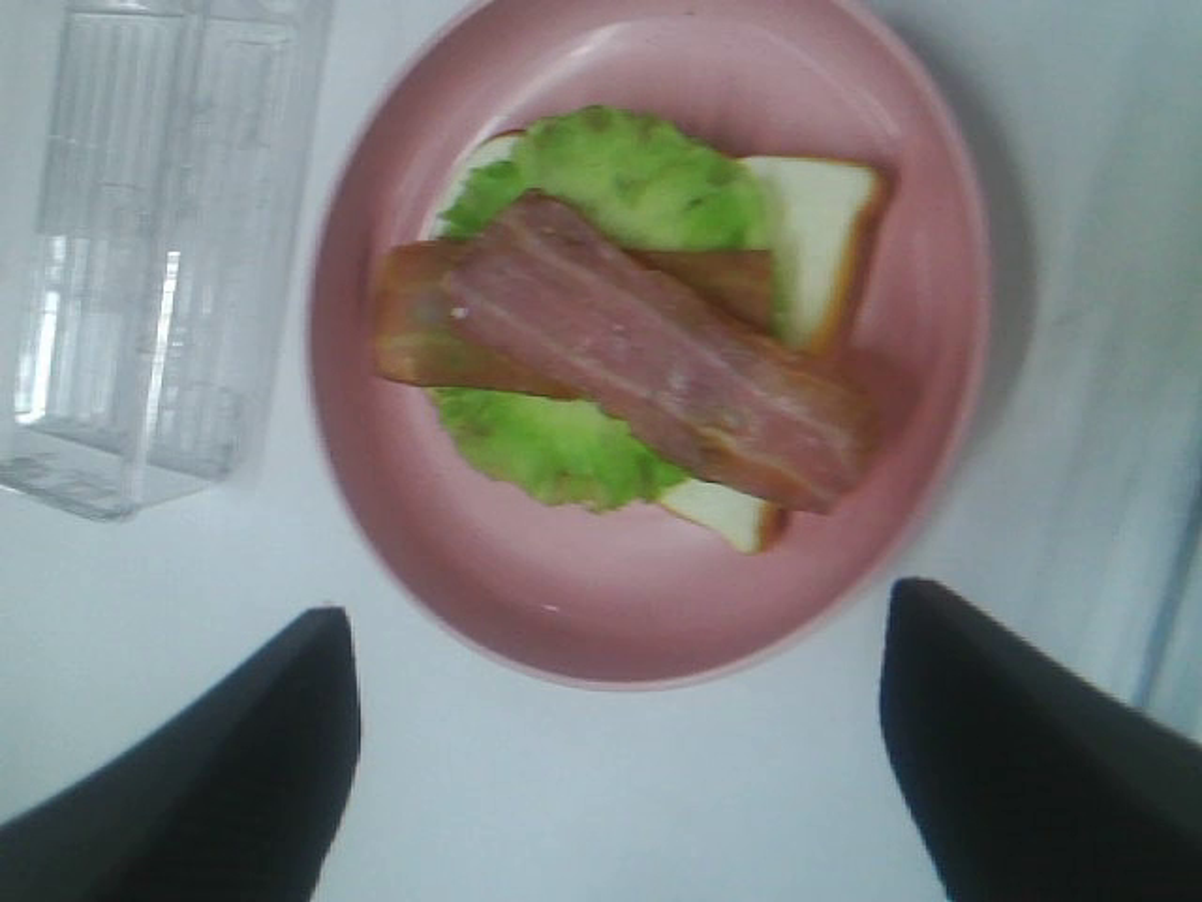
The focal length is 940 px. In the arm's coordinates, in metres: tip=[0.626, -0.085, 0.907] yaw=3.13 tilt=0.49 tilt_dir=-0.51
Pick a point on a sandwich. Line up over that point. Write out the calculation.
Sandwich: pixel (639, 337)
Going straight down, the gripper lands at: (838, 501)
Gap right in the image ≈ -0.053 m
Gap up in the image ≈ 0.040 m
Image right, in the arm's axes = (cos(yaw), sin(yaw)) = (cos(3.13), sin(3.13)) = (-1.000, 0.012)
Image up, in the arm's axes = (-sin(yaw), cos(yaw)) = (-0.012, -1.000)
Move = gap right * image right + gap up * image up = -0.053 * (-1.000, 0.012) + 0.040 * (-0.012, -1.000) = (0.053, -0.041) m
Target = tip + move = (0.626, -0.085) + (0.053, -0.041) = (0.679, -0.126) m
Distance to move = sqrt(0.053^2 + (-0.041)^2) = 0.067 m
Lined up already (within 0.02 m)? 0.067 >= 0.02, so no
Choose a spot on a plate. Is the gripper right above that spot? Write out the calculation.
Plate: pixel (564, 621)
Going straight down, the gripper lands at: (838, 501)
Gap right in the image ≈ -0.082 m
Gap up in the image ≈ -0.049 m
Image right, in the arm's axes = (cos(yaw), sin(yaw)) = (cos(3.13), sin(3.13)) = (-1.000, 0.012)
Image up, in the arm's axes = (-sin(yaw), cos(yaw)) = (-0.012, -1.000)
Move = gap right * image right + gap up * image up = -0.082 * (-1.000, 0.012) + (-0.049) * (-0.012, -1.000) = (0.083, 0.048) m
Target = tip + move = (0.626, -0.085) + (0.083, 0.048) = (0.709, -0.037) m
Distance to move = sqrt(0.083^2 + 0.048^2) = 0.096 m
Lined up (within 0.02 m)? 0.096 >= 0.02, so no
